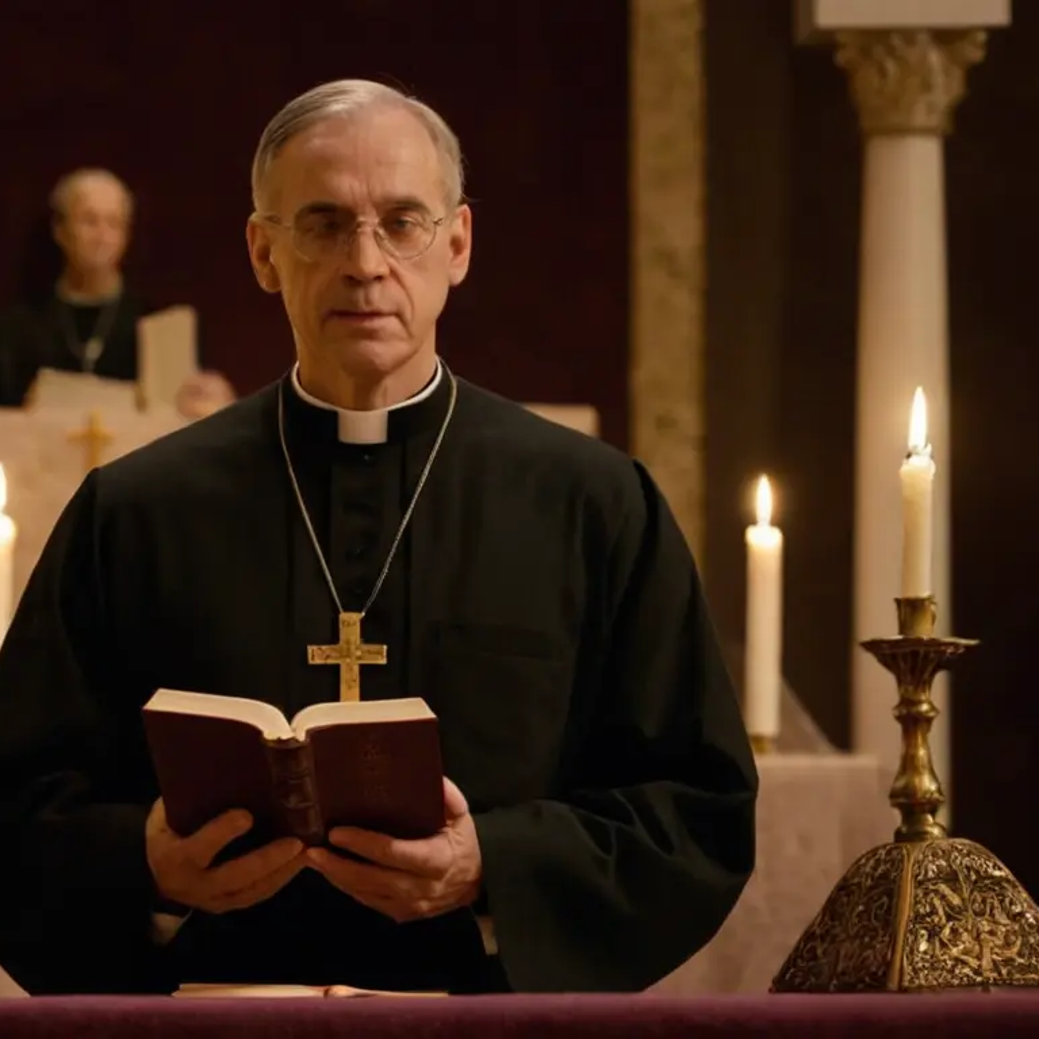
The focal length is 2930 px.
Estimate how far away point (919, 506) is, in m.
3.514
